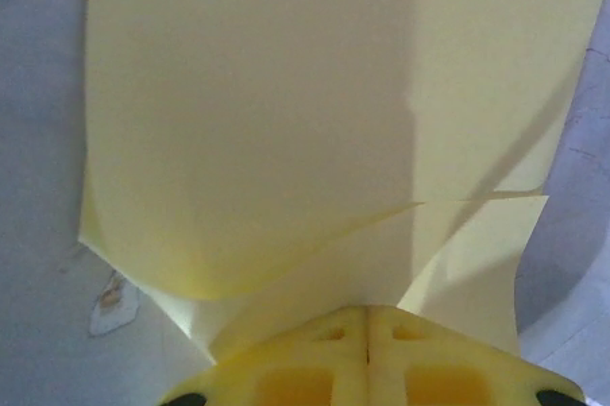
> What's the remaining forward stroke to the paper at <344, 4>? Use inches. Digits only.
0.2
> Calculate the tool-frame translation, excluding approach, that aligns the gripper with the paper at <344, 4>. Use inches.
left by 0.1, up by 2.2
